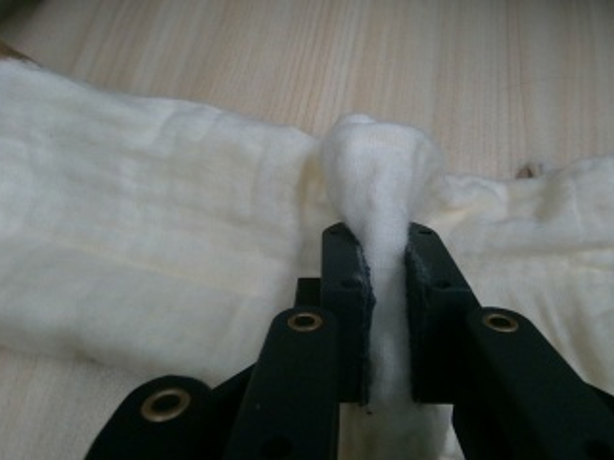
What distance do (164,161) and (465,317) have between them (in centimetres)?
8.0

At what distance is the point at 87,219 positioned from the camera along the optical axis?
0.330ft

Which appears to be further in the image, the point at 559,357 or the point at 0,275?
the point at 0,275

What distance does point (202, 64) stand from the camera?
147mm

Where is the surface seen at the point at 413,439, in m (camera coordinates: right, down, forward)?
(0.021, 0.042, 0.082)

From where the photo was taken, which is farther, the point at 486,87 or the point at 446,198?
the point at 486,87

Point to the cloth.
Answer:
[125, 250]

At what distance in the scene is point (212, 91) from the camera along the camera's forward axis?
0.469 ft

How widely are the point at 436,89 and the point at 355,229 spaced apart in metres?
0.078

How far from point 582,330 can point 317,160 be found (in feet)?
0.250

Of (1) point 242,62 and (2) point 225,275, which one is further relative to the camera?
(1) point 242,62

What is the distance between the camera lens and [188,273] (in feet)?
0.317

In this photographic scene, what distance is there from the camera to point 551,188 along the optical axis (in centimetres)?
11.0

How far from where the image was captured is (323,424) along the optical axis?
0.051 metres

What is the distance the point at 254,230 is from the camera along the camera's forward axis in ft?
0.328

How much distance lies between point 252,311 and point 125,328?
0.026 m

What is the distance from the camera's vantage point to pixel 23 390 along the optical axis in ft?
0.345

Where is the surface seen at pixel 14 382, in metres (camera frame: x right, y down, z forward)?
(-0.070, 0.037, 0.106)
